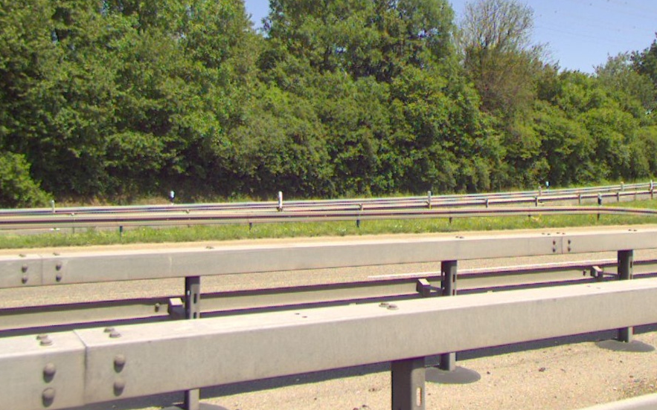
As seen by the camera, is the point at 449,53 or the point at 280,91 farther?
the point at 449,53

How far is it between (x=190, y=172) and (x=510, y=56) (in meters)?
26.9

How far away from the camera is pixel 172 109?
3640cm

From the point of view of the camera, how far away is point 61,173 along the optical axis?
3433cm

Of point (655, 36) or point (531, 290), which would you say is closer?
point (531, 290)

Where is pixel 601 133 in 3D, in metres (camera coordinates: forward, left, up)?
(59.10, -22.24, 5.65)

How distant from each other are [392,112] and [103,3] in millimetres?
18293

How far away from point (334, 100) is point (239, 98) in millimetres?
6935

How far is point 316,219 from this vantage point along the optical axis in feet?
92.7

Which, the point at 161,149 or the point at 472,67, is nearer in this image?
the point at 161,149

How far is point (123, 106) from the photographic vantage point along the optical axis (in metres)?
35.0

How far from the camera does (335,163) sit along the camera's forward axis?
43125mm

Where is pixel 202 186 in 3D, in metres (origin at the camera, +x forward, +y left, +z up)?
(38.44, 6.55, 0.93)

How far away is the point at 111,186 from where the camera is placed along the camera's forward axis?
3557 centimetres

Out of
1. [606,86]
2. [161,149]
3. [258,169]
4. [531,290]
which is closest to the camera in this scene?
[531,290]

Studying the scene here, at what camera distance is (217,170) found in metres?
39.0

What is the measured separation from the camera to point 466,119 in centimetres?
5090

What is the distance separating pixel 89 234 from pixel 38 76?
45.2ft

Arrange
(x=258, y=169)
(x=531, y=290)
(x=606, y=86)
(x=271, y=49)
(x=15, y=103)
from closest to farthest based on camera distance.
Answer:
(x=531, y=290), (x=15, y=103), (x=258, y=169), (x=271, y=49), (x=606, y=86)

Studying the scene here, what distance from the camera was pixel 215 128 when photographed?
36566 millimetres

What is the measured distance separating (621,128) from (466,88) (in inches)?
844

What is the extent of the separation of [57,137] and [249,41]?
1415cm

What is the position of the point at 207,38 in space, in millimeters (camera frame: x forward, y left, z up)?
(41569, 6895, 9205)
